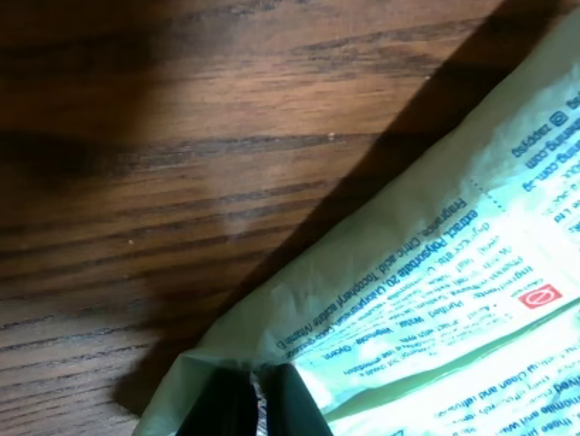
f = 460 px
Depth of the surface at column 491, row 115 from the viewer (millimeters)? 75 millimeters
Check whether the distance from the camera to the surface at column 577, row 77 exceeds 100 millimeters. no
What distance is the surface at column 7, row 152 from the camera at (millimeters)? 61 millimeters
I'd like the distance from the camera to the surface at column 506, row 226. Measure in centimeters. 7.5 centimeters
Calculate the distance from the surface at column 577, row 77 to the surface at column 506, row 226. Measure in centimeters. 2.3 centimeters
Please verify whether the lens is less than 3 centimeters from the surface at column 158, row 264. no
